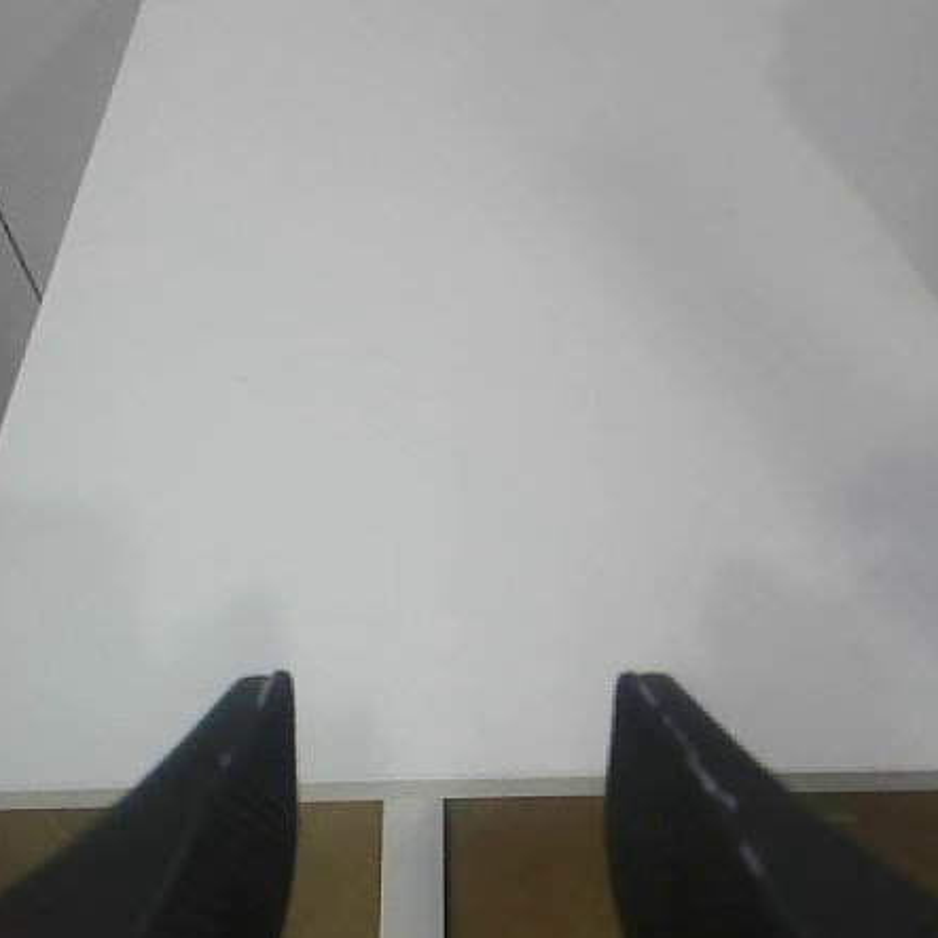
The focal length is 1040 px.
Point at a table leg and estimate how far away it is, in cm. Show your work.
Location: (416, 913)
Endpoints: (382, 906), (443, 906)
Apparent size = 443 - 382 = 61 px
Actual size ≈ 5.8 cm
Distance from the camera = focal length · actual size / apparent size = 1040 · 5.8 / 61 = 98.9 cm
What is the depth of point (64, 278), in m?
0.474
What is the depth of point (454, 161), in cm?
51.5
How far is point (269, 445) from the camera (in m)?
0.405
